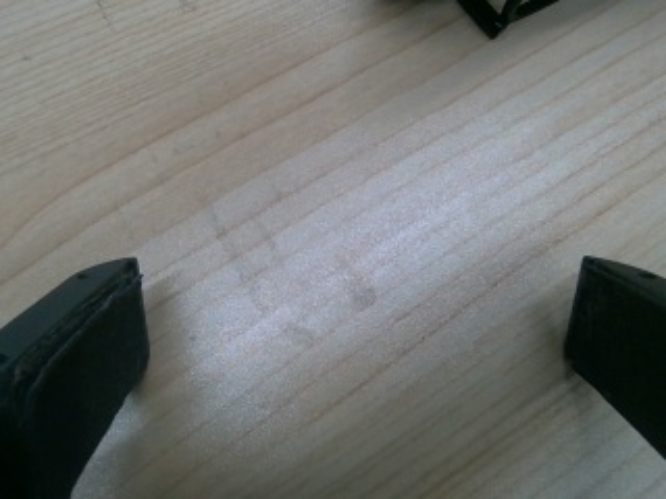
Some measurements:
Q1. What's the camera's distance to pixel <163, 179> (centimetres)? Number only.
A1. 11

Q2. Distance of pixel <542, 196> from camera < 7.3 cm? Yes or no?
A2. No

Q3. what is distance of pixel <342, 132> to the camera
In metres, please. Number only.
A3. 0.12

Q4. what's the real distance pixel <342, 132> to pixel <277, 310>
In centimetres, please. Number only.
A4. 5

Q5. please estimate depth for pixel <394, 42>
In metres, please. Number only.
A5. 0.12

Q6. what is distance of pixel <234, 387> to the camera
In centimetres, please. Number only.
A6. 10

